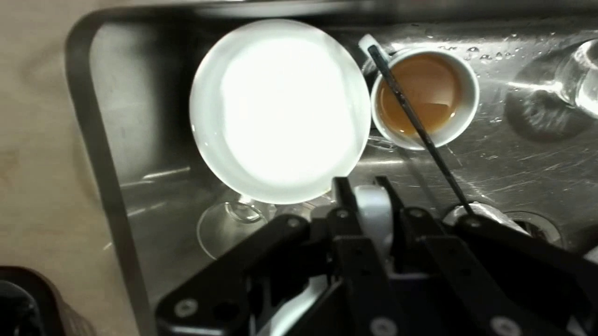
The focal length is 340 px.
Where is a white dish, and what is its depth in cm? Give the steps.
Location: (279, 101)
Endpoints: (189, 111), (369, 111)
Span in the image = 369 - 189 = 180 px
Physical span ≈ 15.9 cm
Depth = focal length × physical span / span in the image = 340 × 15.9 / 180 = 30.0 cm
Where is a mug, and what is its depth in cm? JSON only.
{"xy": [449, 131], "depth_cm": 30.4}
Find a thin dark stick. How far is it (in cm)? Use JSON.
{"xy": [379, 59], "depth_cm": 27.8}
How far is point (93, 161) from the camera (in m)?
0.215
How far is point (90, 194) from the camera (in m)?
0.222
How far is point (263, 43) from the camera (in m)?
0.280
